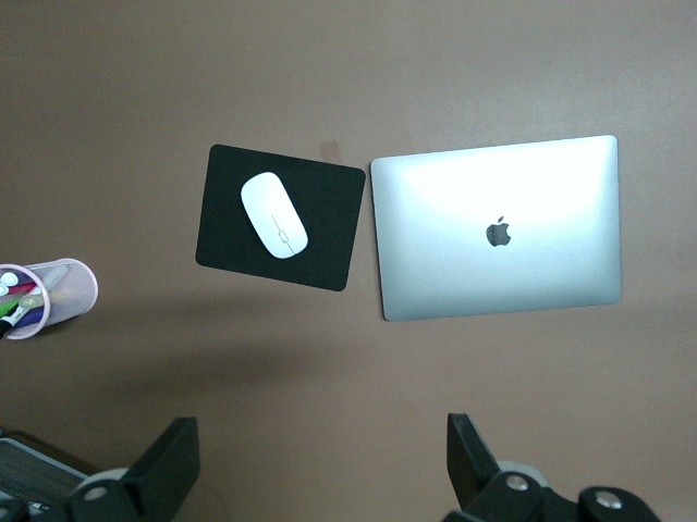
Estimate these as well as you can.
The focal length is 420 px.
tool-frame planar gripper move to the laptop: 20.8 cm to the right, 7.7 cm up
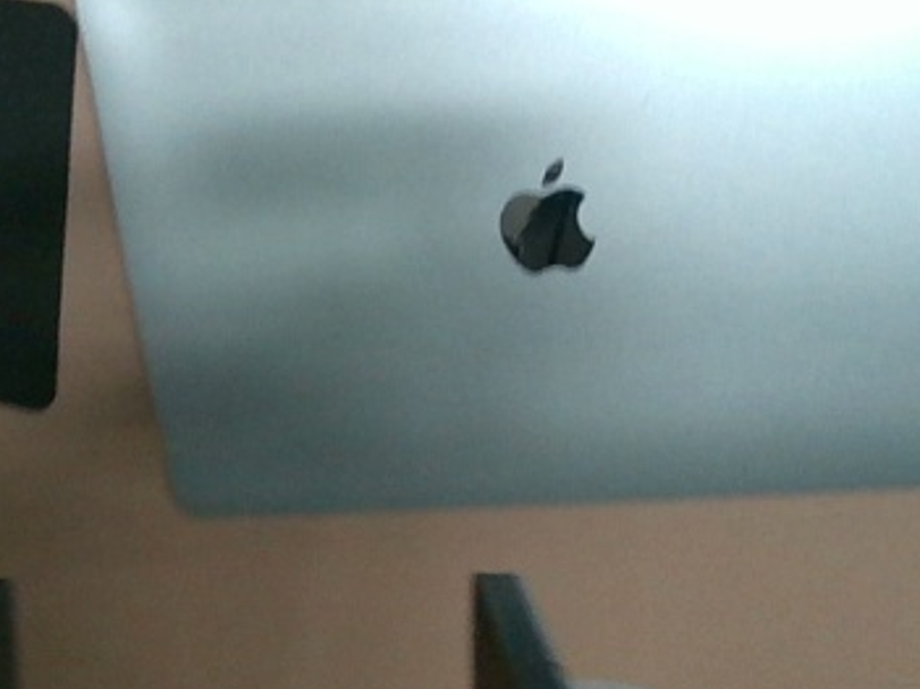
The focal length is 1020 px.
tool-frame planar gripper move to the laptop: 10.9 cm to the right, 6.1 cm up
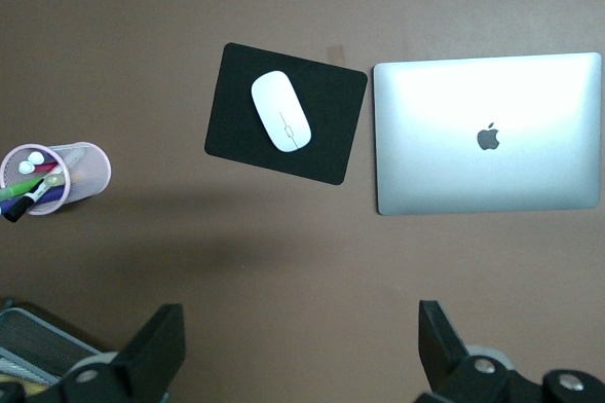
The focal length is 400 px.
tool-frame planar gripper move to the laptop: 21.6 cm to the right, 6.4 cm up
